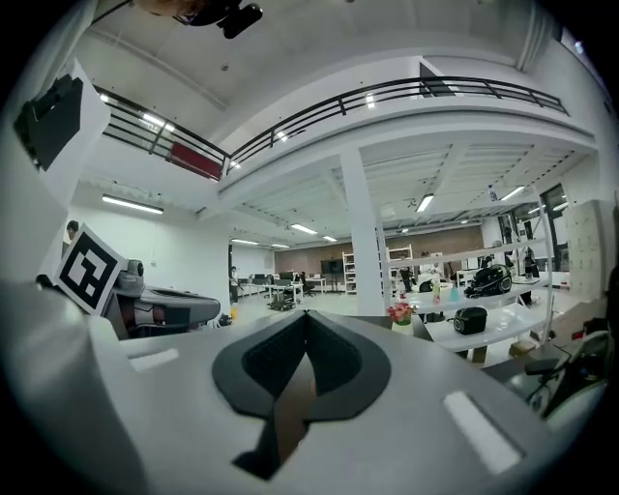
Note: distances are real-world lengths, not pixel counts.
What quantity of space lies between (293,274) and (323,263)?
108.7cm

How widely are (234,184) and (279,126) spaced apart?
1.27 metres

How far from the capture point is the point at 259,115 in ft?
11.98

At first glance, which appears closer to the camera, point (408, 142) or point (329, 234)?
point (408, 142)

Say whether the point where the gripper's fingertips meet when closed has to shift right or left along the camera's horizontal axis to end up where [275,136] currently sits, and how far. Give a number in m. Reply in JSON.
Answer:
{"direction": "left", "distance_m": 0.583}

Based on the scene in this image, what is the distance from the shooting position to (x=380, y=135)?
3.828ft

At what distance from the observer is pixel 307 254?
5204 millimetres

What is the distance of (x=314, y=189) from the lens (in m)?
2.54

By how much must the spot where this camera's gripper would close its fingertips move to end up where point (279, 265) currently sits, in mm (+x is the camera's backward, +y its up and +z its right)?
(-5517, -809, -1196)

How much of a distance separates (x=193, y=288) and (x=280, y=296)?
9.228ft

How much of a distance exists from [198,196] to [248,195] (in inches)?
40.18

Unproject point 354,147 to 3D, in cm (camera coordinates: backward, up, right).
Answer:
(-128.4, 96.6, 45.0)

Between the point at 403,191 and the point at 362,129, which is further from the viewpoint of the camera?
the point at 403,191

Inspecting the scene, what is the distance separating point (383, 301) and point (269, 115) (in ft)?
18.42

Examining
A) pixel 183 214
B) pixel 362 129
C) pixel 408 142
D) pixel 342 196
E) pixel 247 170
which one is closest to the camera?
pixel 408 142

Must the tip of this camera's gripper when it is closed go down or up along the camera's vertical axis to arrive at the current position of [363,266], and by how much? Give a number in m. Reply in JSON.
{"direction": "down", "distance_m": 0.137}

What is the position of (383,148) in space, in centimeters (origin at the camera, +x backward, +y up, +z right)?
(-124.9, 97.2, 75.3)

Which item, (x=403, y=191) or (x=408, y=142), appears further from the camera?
(x=403, y=191)

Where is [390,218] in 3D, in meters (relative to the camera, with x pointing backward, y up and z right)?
(-1.212, 0.220, 0.725)

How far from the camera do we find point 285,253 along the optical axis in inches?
217.86

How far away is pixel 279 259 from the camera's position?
18.527 feet

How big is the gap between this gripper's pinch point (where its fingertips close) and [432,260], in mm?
1373

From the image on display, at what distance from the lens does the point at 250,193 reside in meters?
2.06

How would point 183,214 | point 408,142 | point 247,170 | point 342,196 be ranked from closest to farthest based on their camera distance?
point 408,142 → point 247,170 → point 342,196 → point 183,214

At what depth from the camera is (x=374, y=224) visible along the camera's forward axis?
1.16 meters

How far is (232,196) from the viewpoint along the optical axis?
2133 mm

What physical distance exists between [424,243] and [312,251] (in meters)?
3.87
